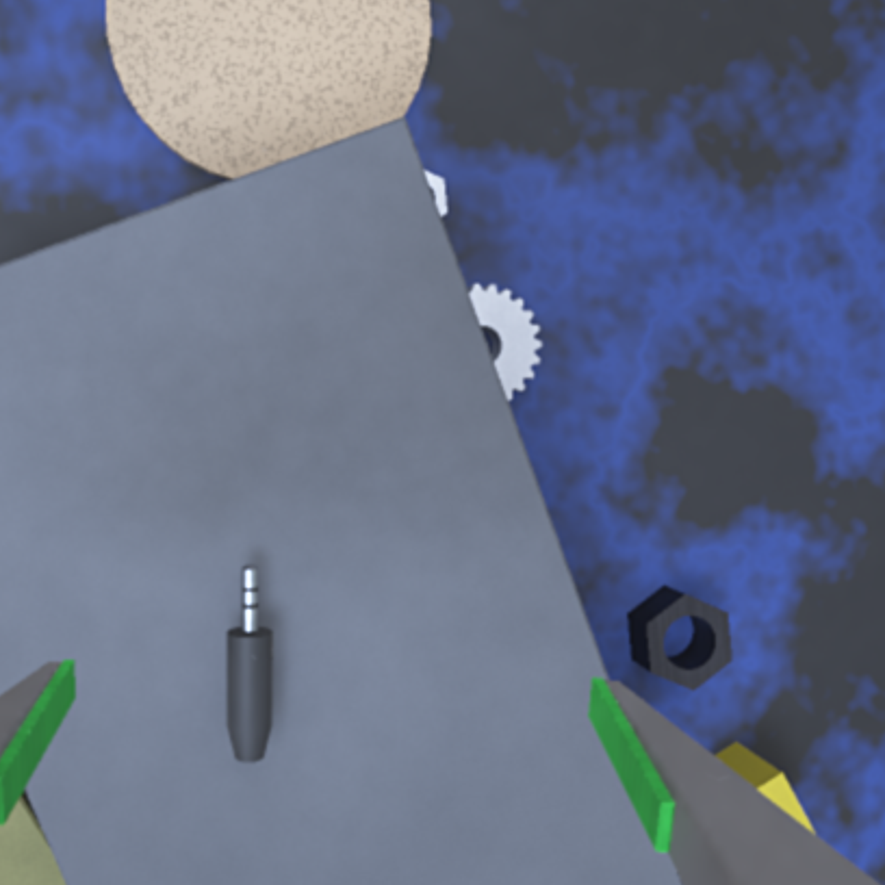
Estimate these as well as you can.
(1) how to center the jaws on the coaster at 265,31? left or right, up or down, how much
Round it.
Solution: 2 centimeters left and 13 centimeters up
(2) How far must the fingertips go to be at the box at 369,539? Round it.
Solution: 5 centimeters
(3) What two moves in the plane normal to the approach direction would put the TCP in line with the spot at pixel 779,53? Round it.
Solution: 13 centimeters right and 12 centimeters up
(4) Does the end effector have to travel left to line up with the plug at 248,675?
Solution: yes
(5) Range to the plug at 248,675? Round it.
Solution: 19 centimeters
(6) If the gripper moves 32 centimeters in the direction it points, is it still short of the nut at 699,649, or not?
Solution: no
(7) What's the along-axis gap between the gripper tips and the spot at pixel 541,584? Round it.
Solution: 6 centimeters
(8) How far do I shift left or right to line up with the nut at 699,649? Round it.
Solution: 11 centimeters right
